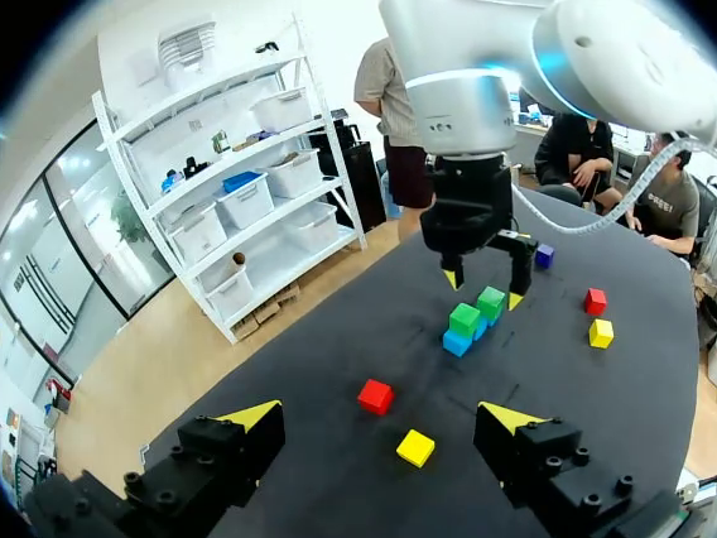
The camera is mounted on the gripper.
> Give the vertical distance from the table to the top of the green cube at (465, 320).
5.9 centimetres
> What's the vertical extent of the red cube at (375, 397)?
3.0 centimetres
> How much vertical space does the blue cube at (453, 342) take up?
3.0 centimetres
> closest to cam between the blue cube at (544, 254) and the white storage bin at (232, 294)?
the blue cube
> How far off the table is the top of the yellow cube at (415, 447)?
3.0 centimetres
